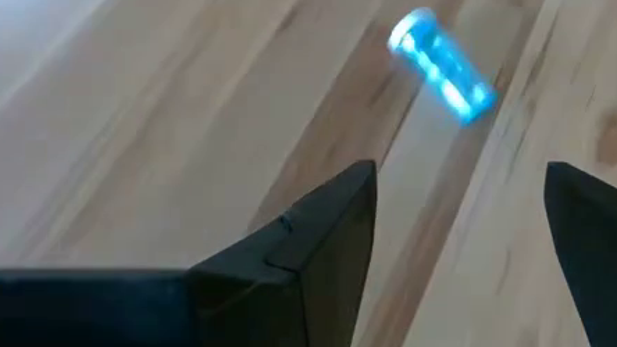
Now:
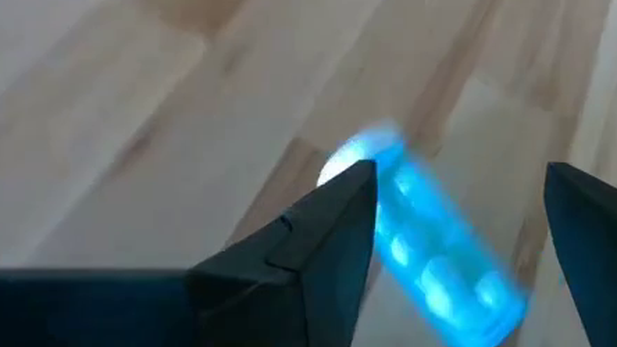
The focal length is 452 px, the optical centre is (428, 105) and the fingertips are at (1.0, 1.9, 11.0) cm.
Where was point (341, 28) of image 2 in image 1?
out of view
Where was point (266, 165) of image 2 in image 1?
[356, 36]
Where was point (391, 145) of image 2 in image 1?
[428, 20]
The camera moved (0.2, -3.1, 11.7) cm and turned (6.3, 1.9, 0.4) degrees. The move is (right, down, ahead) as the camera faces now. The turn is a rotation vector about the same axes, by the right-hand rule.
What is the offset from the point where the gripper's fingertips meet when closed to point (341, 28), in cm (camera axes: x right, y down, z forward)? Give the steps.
Same point in image 1: out of view, so can't triangulate
Depth by eye ≈ 17.3 cm
Right of the camera = (x - centre x) * depth / focal length = (341 - 428) * 17.3 / 452 = -3.3 cm
Down from the camera = (y - centre y) * depth / focal length = (28 - 105) * 17.3 / 452 = -2.9 cm
Offset = (right, down, depth) - fingertips = (-3.3, -2.9, 17.3) - (1.0, 1.9, 11.0) = (-4.3, -4.8, 6.3) cm
Is that point where the fingertips would close? no
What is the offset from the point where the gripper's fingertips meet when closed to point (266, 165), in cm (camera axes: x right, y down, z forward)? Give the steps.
Same point in image 1: (356, 36)
Lens distortion: small
Corrected for the turn = (356, 36) rotated by (-6.3, -1.9, -0.4) degrees = (341, 87)
Disparity in y = 87 - 165 = -78 px
Pixels from centre = 87 - 105 = -18 px
Depth = (focal length * move down - pixels from centre * move ahead) / disparity = (452 * (-3.1) - (-18) * 11.7) / (-78) = (-1401.2 - (-210.6)) / (-78) = -1190.6 / (-78) = 15.3 cm
Right of the camera = (x - centre x) * depth / focal length = (266 - 428) * 15.3 / 452 = -5.5 cm
Down from the camera = (y - centre y) * depth / focal length = (165 - 105) * 15.3 / 452 = 2.0 cm
Offset = (right, down, depth) - fingertips = (-5.5, 2.0, 15.3) - (1.0, 1.9, 11.0) = (-6.5, 0.1, 4.3) cm
Is that point where the fingertips would close? no
